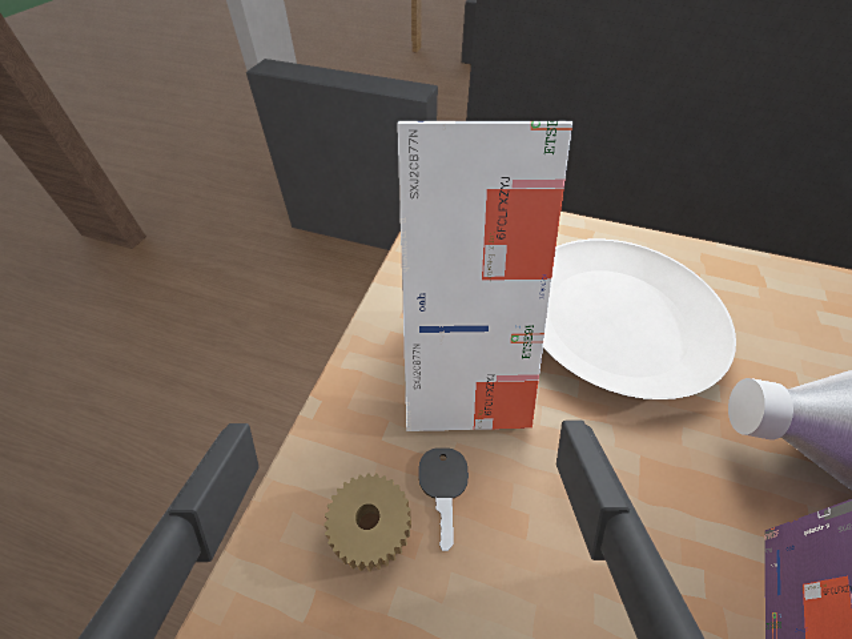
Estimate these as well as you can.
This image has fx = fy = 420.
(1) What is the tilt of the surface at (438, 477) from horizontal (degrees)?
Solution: 0
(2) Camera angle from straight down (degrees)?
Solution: 38
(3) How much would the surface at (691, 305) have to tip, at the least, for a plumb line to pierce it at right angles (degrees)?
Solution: 27
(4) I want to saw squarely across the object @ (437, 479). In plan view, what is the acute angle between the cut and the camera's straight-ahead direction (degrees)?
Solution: 90
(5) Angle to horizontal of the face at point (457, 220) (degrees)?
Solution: 64
